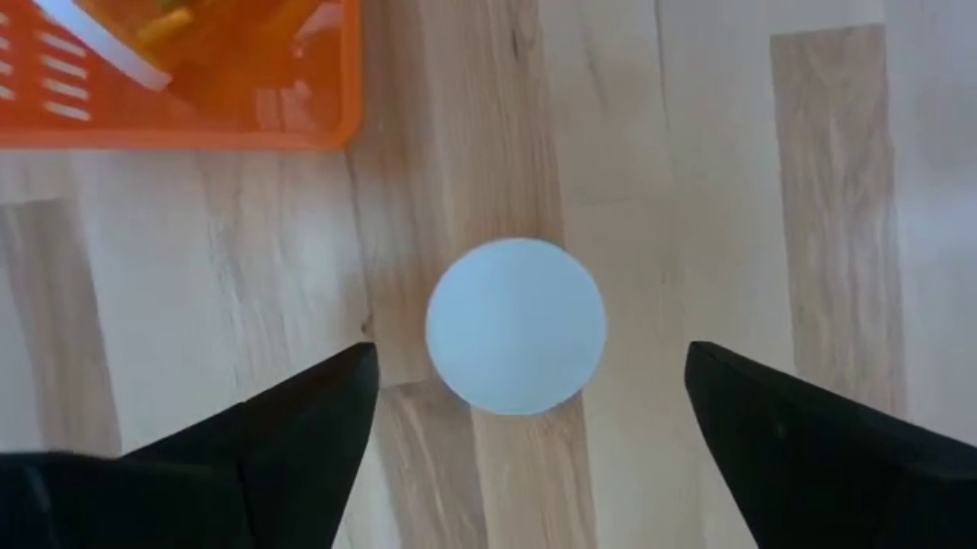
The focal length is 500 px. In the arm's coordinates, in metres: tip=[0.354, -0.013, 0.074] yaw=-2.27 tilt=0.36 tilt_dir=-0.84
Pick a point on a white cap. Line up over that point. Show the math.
White cap: pixel (513, 324)
Where the gripper would land: (530, 356)
Error right in the image ≈ -0.004 m
Error up in the image ≈ 0.008 m
Image right, in the arm's axes = (cos(yaw), sin(yaw)) = (cos(-2.27), sin(-2.27)) = (-0.644, -0.765)
Image up, in the arm's axes = (-sin(yaw), cos(yaw)) = (0.765, -0.644)
Move = error right × image right + error up × image up = -0.004 × (-0.644, -0.765) + 0.008 × (0.765, -0.644) = (0.009, -0.002) m
Target = tip + move = (0.354, -0.013) + (0.009, -0.002) = (0.363, -0.015) m
Distance to move = √(0.009² + (-0.002)²) = 0.009 m
Lined up before the move (within 0.02 m)? 0.009 < 0.02, so yes
